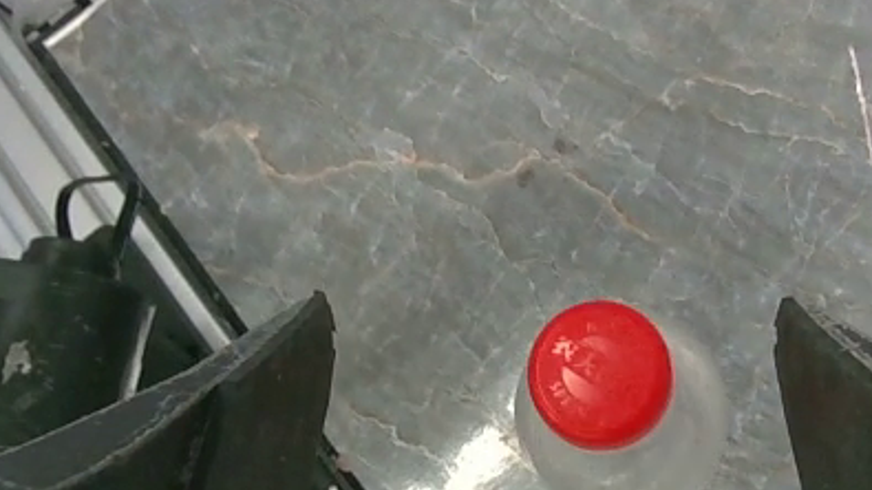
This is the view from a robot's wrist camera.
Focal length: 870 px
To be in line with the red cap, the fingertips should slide 10 millimeters right.
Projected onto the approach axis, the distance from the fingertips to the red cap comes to 12 millimeters.
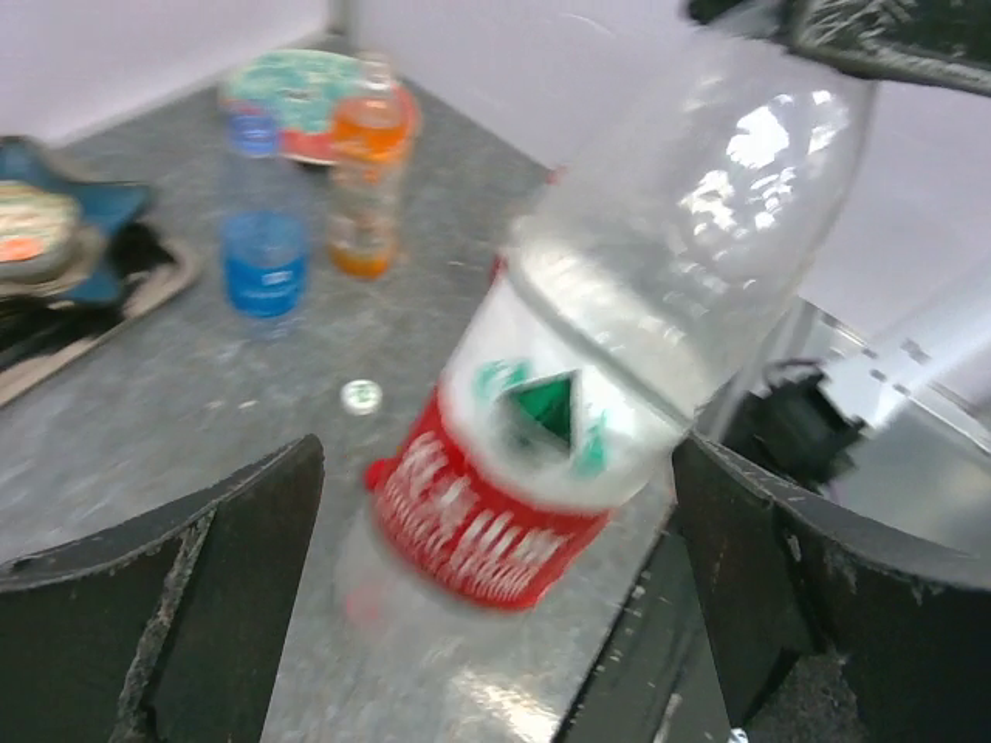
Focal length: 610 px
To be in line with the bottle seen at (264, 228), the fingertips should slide 175 millimeters left.
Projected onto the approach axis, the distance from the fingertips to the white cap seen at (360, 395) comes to 246 millimeters.
